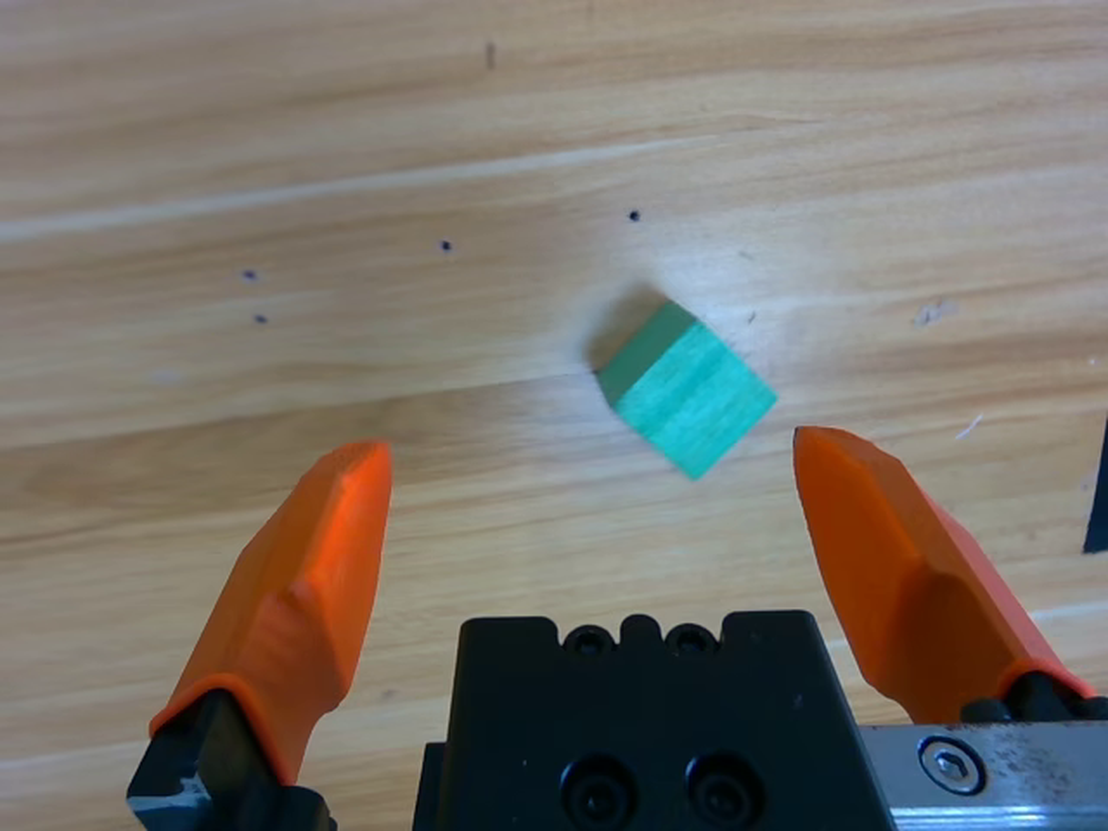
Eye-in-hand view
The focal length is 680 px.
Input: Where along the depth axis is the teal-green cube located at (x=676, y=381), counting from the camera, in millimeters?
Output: ~218 mm
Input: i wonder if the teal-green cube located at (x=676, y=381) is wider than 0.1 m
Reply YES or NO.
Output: NO
